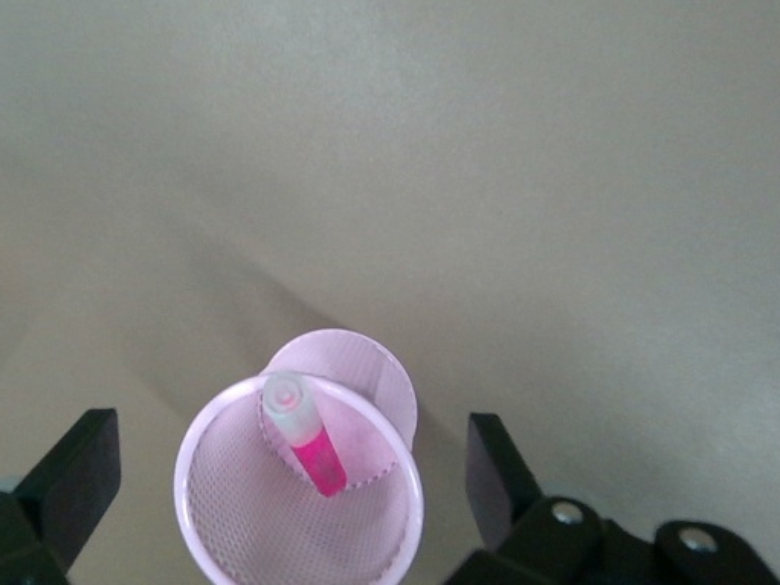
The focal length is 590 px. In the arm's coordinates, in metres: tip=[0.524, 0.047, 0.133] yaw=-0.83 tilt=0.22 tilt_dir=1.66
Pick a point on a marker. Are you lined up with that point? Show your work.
Marker: pixel (287, 400)
Spot straight below the gripper: (320, 411)
Error right in the picture ≈ -0.009 m
Error up in the picture ≈ 0.006 m
Picture right, in the arm's axes = (cos(yaw), sin(yaw)) = (cos(-0.83), sin(-0.83)) = (0.675, -0.738)
Picture up, in the arm's axes = (-sin(yaw), cos(yaw)) = (0.738, 0.675)
Move = error right × picture right + error up × picture up = -0.009 × (0.675, -0.738) + 0.006 × (0.738, 0.675) = (-0.002, 0.011) m
Target = tip + move = (0.524, 0.047) + (-0.002, 0.011) = (0.522, 0.058) m
Distance to move = √((-0.002)² + 0.011²) = 0.011 m
Lined up (within 0.02 m)? 0.011 < 0.02, so yes
